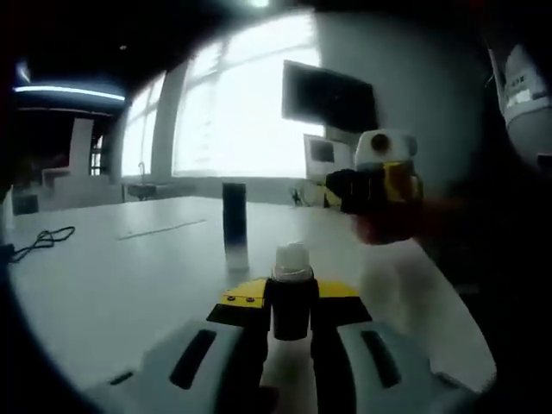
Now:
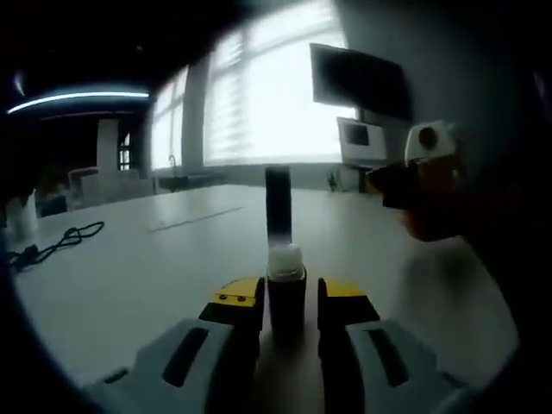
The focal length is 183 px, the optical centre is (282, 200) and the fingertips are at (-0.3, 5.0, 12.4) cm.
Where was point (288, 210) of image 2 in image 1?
[244, 224]
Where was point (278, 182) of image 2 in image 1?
[236, 199]
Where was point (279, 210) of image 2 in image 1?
[237, 223]
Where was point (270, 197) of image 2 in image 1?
[226, 211]
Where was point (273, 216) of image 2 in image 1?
[230, 229]
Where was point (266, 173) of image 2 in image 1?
[226, 191]
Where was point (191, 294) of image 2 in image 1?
[165, 304]
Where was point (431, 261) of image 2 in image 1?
[391, 271]
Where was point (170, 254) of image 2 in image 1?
[140, 263]
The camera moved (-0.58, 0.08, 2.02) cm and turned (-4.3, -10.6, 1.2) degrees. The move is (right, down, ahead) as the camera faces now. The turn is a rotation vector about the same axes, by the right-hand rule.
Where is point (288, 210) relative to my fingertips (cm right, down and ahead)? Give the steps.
Same point in image 1: (244, 224)
Lens distortion: small
With the camera's turn undone = (244, 224) rotated by (4.3, 10.6, -1.2) degrees = (279, 210)
Parallax in x = 279 − 288 = -9 px, too small to triangulate
Depth ≈ 22.7 cm
Right of the camera = (x − centre x) × depth / focal length = (288 − 282) × 22.7 / 183 = 0.7 cm
Down from the camera = (y − centre y) × depth / focal length = (210 − 200) × 22.7 / 183 = 1.2 cm
From the fingertips = (right, down, depth) − fingertips = (0.7, 1.2, 22.7) − (-0.3, 5.0, 12.4) = (1.0, -3.8, 10.3) cm
Between the fingers? no
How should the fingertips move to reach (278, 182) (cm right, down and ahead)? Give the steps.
Same point in image 1: (236, 199)
Lens distortion: small
With the camera's turn undone = (236, 199) rotated by (4.3, 10.6, -1.2) degrees = (271, 186)
Parallax in x = 271 − 278 = -7 px, too small to triangulate
Depth ≈ 21.6 cm
Right of the camera = (x − centre x) × depth / focal length = (278 − 282) × 21.6 / 183 = -0.5 cm
Down from the camera = (y − centre y) × depth / focal length = (182 − 200) × 21.6 / 183 = -2.1 cm
From the fingertips = (right, down, depth) − fingertips = (-0.5, -2.1, 21.6) − (-0.3, 5.0, 12.4) = (-0.2, -7.1, 9.2) cm
Between the fingers? no
